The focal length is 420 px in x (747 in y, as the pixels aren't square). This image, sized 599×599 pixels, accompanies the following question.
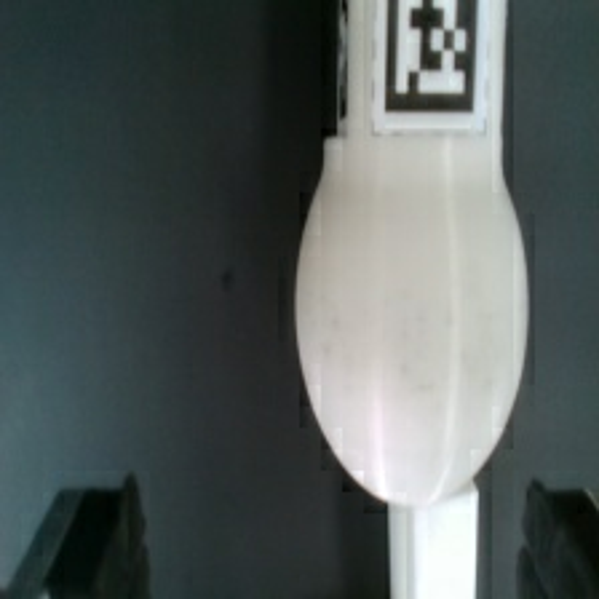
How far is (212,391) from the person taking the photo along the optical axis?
151 mm

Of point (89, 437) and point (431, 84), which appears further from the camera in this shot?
point (89, 437)

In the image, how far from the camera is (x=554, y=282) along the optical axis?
0.16 meters

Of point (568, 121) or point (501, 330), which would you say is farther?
point (568, 121)

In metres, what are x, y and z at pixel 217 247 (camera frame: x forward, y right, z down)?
(0.141, -0.029, -0.009)

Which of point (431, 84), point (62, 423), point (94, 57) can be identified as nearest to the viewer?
point (431, 84)

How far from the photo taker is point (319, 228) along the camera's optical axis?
0.336 feet

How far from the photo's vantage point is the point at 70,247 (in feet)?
0.45

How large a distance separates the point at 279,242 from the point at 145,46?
2.08 inches

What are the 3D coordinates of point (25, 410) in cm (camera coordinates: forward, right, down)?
(14.5, -9.5, 2.2)

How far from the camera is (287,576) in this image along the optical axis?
6.63 inches

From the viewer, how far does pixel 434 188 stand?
0.09m

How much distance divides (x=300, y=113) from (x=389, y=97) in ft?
0.16

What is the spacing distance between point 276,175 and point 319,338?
0.05m

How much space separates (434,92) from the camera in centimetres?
9.1

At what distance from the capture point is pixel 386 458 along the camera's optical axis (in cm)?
10.1

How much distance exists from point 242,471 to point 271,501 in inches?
0.53
